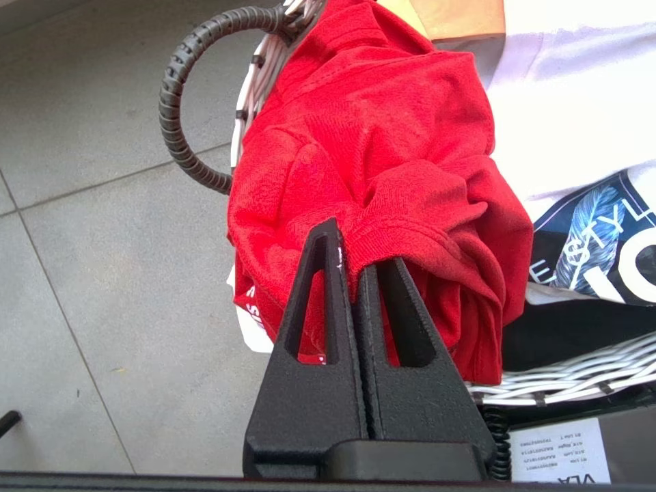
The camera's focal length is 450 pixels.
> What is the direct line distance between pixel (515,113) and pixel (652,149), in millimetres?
Somewhere around 80 mm.
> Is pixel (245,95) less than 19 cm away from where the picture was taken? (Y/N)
N
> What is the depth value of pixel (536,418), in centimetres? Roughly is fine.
About 45 cm.
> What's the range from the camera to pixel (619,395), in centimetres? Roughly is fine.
About 44 cm from the camera.
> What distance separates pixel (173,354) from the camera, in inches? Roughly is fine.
It's about 30 in away.
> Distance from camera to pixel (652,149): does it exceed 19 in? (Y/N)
N
